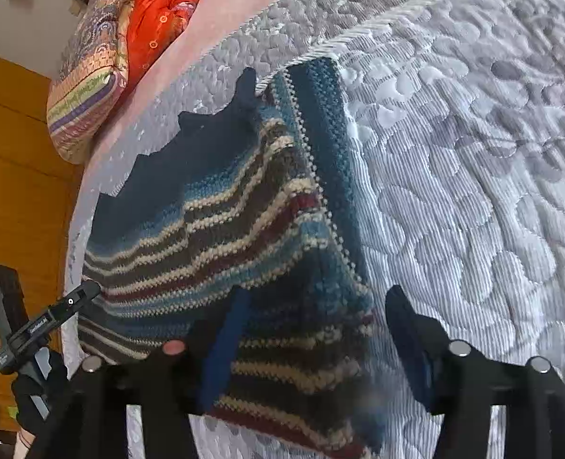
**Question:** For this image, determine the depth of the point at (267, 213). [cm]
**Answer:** About 16.8 cm.

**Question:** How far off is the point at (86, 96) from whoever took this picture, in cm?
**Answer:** About 50.7 cm.

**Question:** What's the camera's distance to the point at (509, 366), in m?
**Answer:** About 0.060 m.

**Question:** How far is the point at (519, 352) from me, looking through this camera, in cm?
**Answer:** About 9.6 cm.

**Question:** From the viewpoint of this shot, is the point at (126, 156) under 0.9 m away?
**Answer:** Yes.

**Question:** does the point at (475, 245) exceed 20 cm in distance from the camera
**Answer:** No.

